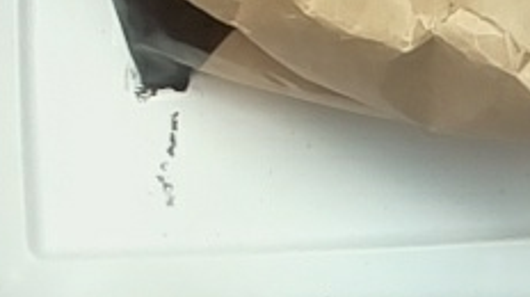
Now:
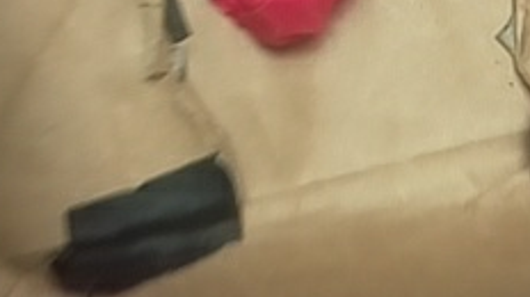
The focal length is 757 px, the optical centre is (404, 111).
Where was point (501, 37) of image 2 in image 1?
out of view
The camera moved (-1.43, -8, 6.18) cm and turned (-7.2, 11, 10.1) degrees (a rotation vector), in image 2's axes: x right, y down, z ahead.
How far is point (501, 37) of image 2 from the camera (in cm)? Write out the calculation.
Same point in image 1: out of view, so can't triangulate
Depth ≈ 23.4 cm
